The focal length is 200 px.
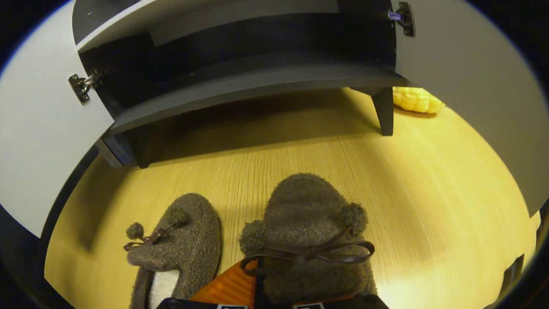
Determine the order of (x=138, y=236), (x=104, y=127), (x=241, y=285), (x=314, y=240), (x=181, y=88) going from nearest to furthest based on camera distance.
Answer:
(x=241, y=285) < (x=314, y=240) < (x=138, y=236) < (x=104, y=127) < (x=181, y=88)

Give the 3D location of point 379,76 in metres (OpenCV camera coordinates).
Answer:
(0.137, -0.118, 0.212)

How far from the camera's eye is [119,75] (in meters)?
0.261

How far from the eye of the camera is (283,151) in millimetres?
299

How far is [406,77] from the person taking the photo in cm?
19.1

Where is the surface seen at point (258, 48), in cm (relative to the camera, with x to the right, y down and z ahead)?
(-3.6, -30.4, 42.6)

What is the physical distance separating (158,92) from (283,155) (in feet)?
0.907

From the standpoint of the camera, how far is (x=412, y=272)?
12.7 cm

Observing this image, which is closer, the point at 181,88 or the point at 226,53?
the point at 181,88

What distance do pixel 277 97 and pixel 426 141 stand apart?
1.107 ft

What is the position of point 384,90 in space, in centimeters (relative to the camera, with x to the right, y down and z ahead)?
(16.7, -11.4, 25.1)

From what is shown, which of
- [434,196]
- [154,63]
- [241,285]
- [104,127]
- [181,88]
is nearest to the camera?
[241,285]

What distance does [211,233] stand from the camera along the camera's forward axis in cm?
17.2

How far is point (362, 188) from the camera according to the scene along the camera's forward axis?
0.224 metres

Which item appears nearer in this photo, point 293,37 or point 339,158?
point 339,158

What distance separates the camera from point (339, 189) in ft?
0.748

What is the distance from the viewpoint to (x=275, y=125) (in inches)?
14.02

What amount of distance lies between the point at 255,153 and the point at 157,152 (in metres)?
0.227

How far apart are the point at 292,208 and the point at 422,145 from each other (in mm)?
269

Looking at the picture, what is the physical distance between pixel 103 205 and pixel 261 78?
0.397 metres

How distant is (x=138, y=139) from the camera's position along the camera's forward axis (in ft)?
1.060

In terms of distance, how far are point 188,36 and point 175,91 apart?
24.8 cm

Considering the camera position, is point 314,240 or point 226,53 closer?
point 314,240
